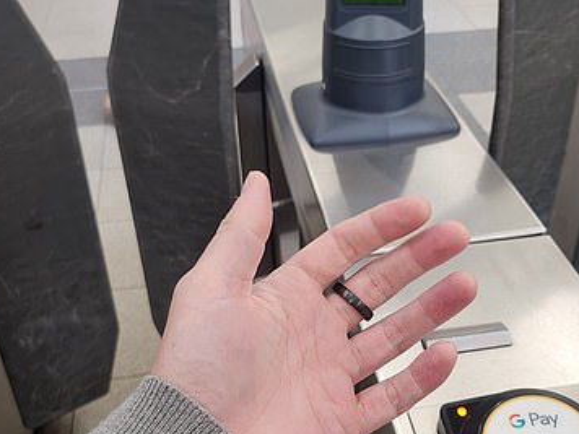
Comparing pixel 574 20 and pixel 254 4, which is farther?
pixel 254 4

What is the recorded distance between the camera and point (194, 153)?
1.08 m

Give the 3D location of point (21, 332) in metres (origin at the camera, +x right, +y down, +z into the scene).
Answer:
(-0.41, 0.18, 1.24)

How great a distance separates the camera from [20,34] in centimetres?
106

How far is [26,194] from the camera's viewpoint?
1142mm

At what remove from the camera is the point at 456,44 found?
3276mm

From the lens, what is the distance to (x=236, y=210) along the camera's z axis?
0.67 m

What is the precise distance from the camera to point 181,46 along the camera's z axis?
102 centimetres

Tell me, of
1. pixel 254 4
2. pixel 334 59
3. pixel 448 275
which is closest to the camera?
pixel 448 275

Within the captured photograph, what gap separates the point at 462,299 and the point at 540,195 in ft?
1.71

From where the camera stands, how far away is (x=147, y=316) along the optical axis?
1975 millimetres

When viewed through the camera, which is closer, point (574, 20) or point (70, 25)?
point (574, 20)

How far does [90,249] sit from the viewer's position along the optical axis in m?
1.24

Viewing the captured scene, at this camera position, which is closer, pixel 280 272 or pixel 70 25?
pixel 280 272

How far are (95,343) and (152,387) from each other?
774 millimetres

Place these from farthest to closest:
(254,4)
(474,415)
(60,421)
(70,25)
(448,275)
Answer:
(70,25) > (60,421) > (254,4) > (448,275) > (474,415)

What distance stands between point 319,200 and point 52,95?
0.45 metres

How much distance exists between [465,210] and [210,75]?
14.9 inches

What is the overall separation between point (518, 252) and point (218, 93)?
1.47ft

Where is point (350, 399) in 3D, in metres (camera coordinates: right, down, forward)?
(0.05, 0.15, 0.66)

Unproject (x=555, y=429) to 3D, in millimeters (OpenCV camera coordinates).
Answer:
(194, 155, 561)

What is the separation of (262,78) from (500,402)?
0.87 meters

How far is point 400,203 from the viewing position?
27.1 inches
